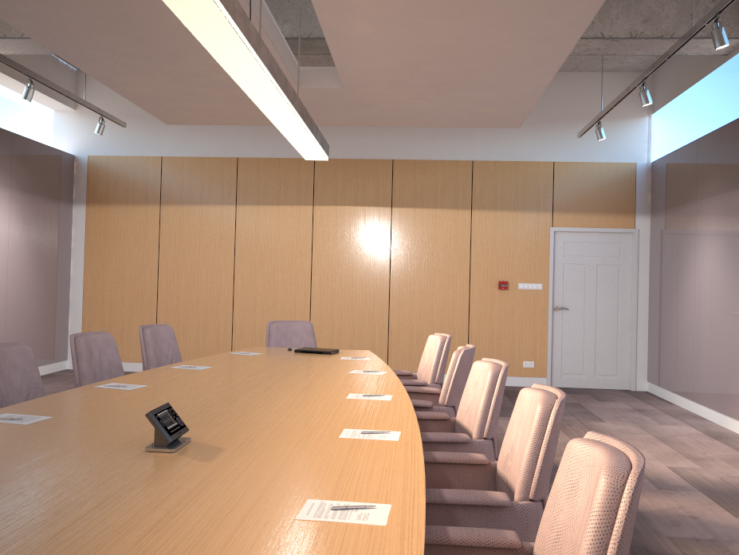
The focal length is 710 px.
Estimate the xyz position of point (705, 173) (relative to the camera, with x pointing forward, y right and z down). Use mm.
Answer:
(7695, 3637, -1128)

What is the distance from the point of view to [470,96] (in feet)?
21.4

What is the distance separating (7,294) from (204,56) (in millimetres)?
4653

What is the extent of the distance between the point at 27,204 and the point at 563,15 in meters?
7.05

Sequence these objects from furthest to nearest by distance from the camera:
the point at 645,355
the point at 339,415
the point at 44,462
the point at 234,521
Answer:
1. the point at 645,355
2. the point at 339,415
3. the point at 44,462
4. the point at 234,521

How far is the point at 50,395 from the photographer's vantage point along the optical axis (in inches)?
137

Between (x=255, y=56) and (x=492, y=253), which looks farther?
(x=492, y=253)

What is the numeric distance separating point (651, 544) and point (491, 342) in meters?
5.81

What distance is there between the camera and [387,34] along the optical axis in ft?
16.2

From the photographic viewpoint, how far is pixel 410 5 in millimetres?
4412

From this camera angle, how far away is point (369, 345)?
9697 millimetres

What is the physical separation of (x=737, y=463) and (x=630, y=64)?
5.53 meters

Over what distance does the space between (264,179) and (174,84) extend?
349 centimetres

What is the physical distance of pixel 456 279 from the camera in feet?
31.6

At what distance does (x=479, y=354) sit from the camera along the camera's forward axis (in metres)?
9.60

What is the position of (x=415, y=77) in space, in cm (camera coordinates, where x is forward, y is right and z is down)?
(598, 39, -169)

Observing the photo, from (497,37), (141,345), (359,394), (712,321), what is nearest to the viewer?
(359,394)

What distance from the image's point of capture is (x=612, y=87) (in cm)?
951

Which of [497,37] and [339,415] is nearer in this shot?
[339,415]

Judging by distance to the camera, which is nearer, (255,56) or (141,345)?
(255,56)

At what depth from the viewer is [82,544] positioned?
159cm

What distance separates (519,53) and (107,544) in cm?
468

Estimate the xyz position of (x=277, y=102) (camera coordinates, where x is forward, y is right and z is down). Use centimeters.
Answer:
(415, -54, -103)
